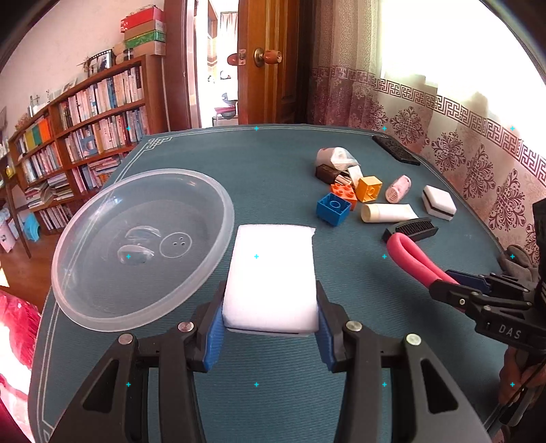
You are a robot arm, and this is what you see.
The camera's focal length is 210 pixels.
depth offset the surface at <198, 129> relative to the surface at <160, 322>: 14.1 inches.
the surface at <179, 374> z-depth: 2.0 inches.
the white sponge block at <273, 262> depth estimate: 4.2 inches.
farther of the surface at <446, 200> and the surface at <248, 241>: The surface at <446, 200>.
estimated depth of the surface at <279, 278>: 4.0 inches.
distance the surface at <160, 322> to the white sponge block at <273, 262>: 4.7 inches.
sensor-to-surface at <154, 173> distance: 10.0 inches.
